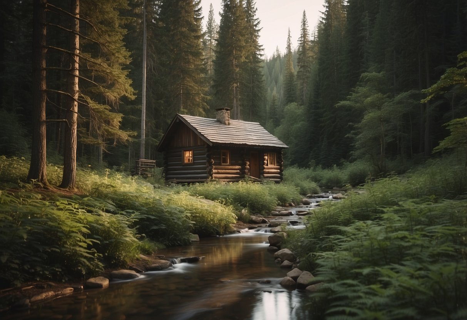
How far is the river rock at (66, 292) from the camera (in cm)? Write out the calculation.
Edges: (56, 294), (73, 288)
Actual span: about 34.1 cm
Apparent span = sqrt((73 - 56)^2 + (294 - 288)^2) = 18 px
Focal length: about 320 px
Depth = focal length * actual span / apparent span = 320 * 34.1 / 18 = 606.2 cm
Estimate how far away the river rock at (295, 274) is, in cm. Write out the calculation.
Edges: (297, 268), (290, 277)
Actual span: about 25.1 cm
Apparent span = sqrt((297 - 290)^2 + (277 - 268)^2) = 11 px
Depth = focal length * actual span / apparent span = 320 * 25.1 / 11 = 730.2 cm
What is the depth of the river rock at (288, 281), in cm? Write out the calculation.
Edges: (279, 282), (296, 283)
Actual span: about 34.2 cm
Apparent span = sqrt((296 - 279)^2 + (283 - 282)^2) = 17 px
Depth = focal length * actual span / apparent span = 320 * 34.2 / 17 = 643.8 cm
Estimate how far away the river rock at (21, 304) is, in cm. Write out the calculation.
Edges: (12, 306), (30, 302)
Actual span: about 31.0 cm
Apparent span = sqrt((30 - 12)^2 + (306 - 302)^2) = 18 px
Depth = focal length * actual span / apparent span = 320 * 31.0 / 18 = 551.1 cm
